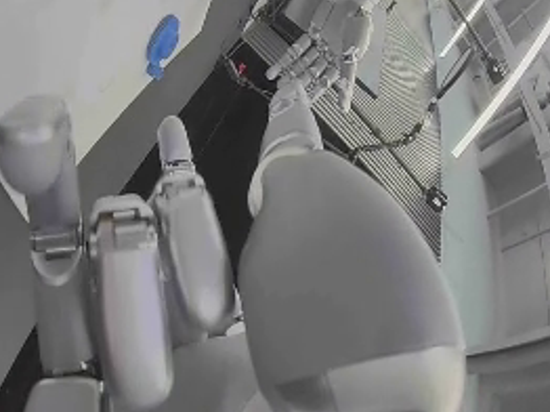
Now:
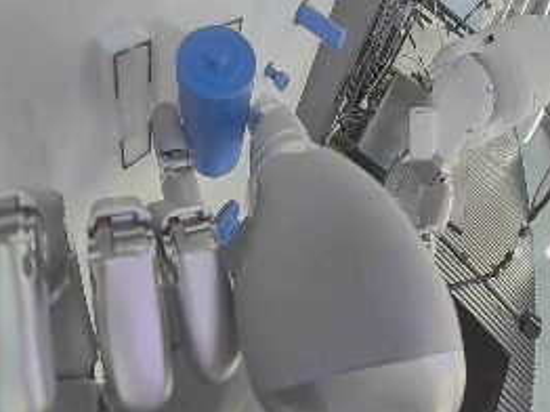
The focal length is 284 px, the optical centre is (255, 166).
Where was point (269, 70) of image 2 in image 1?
out of view
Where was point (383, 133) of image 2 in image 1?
[307, 9]
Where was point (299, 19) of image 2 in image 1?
out of view
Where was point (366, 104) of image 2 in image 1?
out of view
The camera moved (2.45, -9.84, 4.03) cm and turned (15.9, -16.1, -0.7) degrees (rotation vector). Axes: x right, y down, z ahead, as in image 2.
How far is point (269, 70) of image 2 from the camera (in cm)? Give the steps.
Match in image 1: out of view, so can't triangulate
Depth by eye: about 22.5 cm
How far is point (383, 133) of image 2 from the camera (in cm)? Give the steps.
Match in image 1: (307, 9)
Lens distortion: too large to triangulate
Depth by eye: about 92.0 cm
